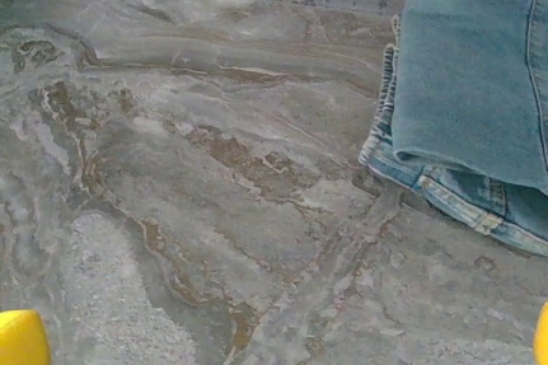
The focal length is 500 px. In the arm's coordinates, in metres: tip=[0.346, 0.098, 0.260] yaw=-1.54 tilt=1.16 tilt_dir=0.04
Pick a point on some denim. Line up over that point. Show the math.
Denim: at (534, 111)
Going straight down, the gripper lands: below the picture
Error right in the picture ≈ 0.178 m
Error up in the picture ≈ 0.218 m
Picture right, in the arm's axes = (cos(yaw), sin(yaw)) = (cos(-1.54), sin(-1.54)) = (0.031, -1.000)
Picture up, in the arm's axes = (-sin(yaw), cos(yaw)) = (1.000, 0.031)
Move = error right × picture right + error up × picture up = 0.178 × (0.031, -1.000) + 0.218 × (1.000, 0.031) = (0.224, -0.171) m
Target = tip + move = (0.346, 0.098) + (0.224, -0.171) = (0.570, -0.073) m
Distance to move = √(0.224² + (-0.171)²) = 0.282 m
Already lined up (within 0.02 m)? 0.282 ≥ 0.02, so no
